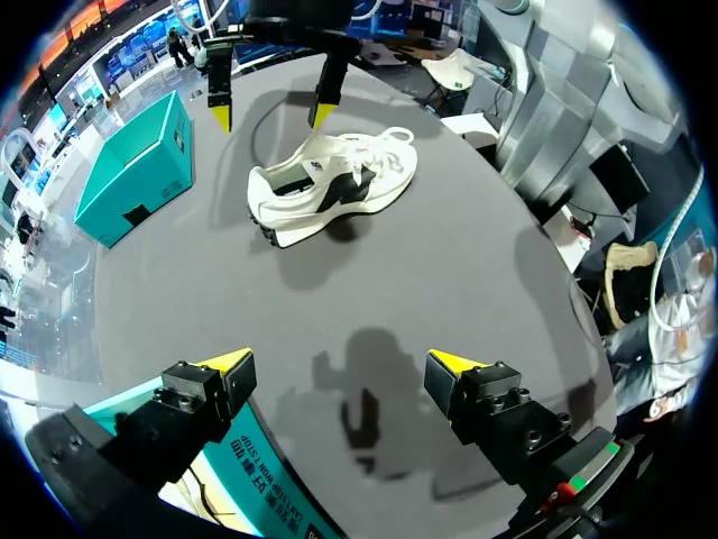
[request] Quick one: depth of the surface at (442, 252) (m)? Reply in plain English.
[reply] 0.351 metres, roughly.
[request] Where along the depth axis is the surface at (348, 164), counting from the camera (m)? Reply in plain English.
[reply] 0.297 metres, roughly.
[request] Need depth of the surface at (498, 398) from the camera. Measure in m. Reply in plain English.
[reply] That's 0.063 metres.
[request] I need to know which is nearer the camera, the surface at (465, 409) or the surface at (245, 275). Reply in plain English.
[reply] Pretty sure it's the surface at (465, 409).
[request] How long would a straight line from the surface at (438, 264) to the surface at (498, 398) be (m)? Reply in plain English.
[reply] I'd say 0.296 metres.
[request] Give the depth of the surface at (438, 264) relative to the camera. Measure in m. Reply in plain English.
[reply] It's roughly 0.343 metres from the lens.
[request] Estimate depth: the surface at (150, 276). Measure in m. Reply in plain English.
[reply] 0.334 metres.
